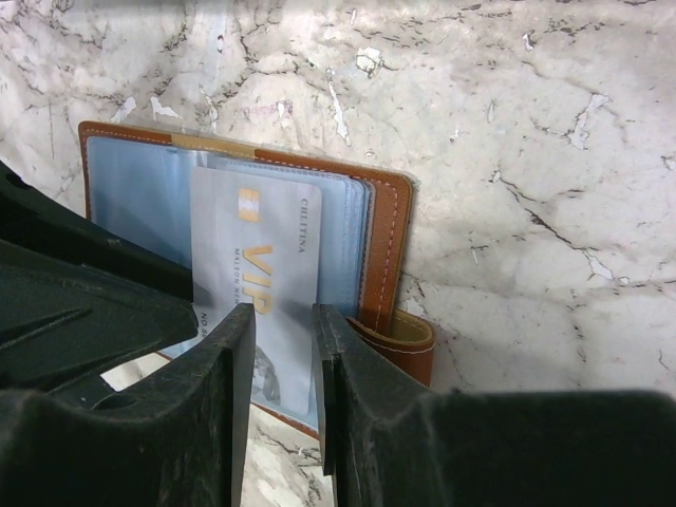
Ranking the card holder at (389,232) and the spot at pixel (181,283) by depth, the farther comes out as the spot at pixel (181,283).
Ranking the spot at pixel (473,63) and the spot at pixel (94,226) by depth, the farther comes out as the spot at pixel (94,226).
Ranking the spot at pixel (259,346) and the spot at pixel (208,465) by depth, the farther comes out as the spot at pixel (259,346).
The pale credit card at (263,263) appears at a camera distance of 154 mm.
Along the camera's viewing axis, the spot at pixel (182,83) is 175 mm out.
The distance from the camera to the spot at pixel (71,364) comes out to 153 mm.
